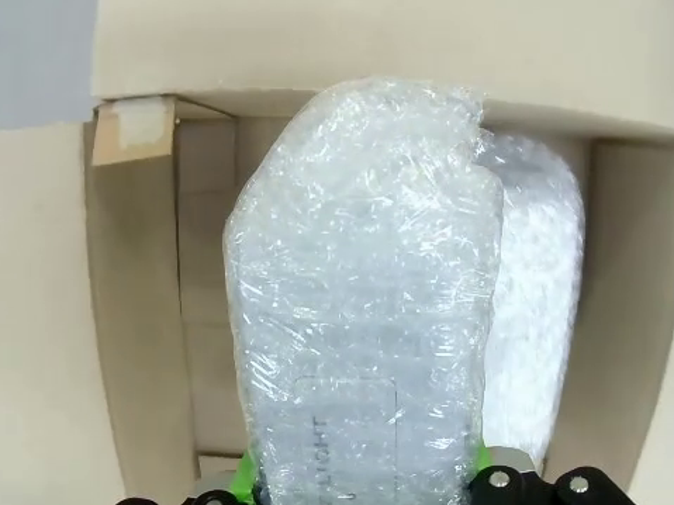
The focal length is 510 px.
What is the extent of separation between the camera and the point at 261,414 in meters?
0.10

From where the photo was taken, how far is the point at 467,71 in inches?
6.65

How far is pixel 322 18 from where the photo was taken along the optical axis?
168 mm

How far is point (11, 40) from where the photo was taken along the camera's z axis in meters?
0.28

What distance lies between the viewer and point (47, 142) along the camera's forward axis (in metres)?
0.18

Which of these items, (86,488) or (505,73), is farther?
(86,488)

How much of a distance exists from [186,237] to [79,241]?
107 millimetres

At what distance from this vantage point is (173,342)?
29.1 centimetres

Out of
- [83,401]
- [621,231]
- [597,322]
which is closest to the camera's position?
[83,401]

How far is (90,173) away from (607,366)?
0.888 feet

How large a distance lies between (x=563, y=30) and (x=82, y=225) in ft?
0.66

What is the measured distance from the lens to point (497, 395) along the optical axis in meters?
0.22

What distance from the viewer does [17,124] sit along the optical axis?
0.30 meters

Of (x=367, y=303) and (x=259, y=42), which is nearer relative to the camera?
(x=367, y=303)

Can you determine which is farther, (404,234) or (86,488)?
(86,488)

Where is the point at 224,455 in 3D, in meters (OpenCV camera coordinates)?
(-0.078, 0.140, 0.328)

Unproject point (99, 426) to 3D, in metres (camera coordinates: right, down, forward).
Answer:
(-0.108, 0.078, 0.205)

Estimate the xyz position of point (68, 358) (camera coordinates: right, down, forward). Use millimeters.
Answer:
(-116, 44, 196)

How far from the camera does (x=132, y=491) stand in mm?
222

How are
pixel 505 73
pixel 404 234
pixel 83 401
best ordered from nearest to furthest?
pixel 404 234 < pixel 505 73 < pixel 83 401

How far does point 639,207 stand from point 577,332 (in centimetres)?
10.0

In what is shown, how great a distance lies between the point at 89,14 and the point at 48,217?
17.4 centimetres

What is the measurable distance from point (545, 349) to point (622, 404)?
6.2cm
